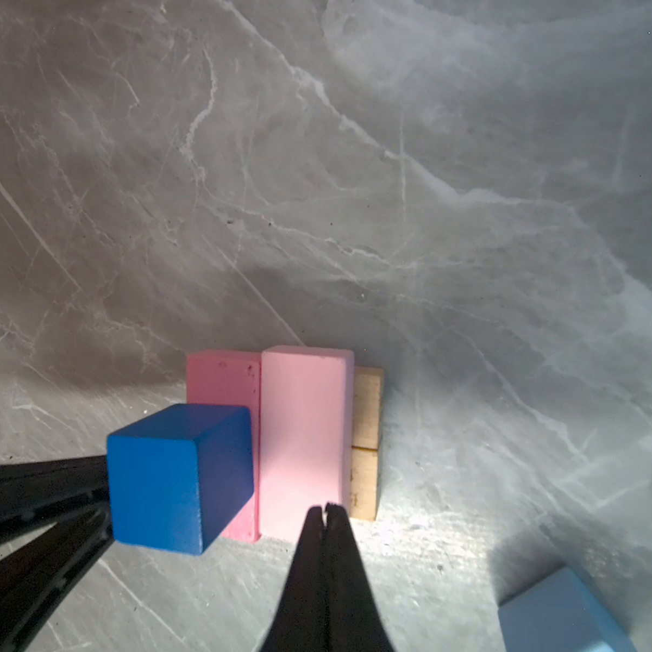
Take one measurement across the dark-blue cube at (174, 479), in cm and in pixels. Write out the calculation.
Real size ~ 4.2 cm
Edges: (108, 479), (253, 479)
Size in the image = 253 - 108 = 145 px
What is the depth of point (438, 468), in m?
0.138
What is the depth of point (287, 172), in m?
0.147
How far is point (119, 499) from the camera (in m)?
0.103
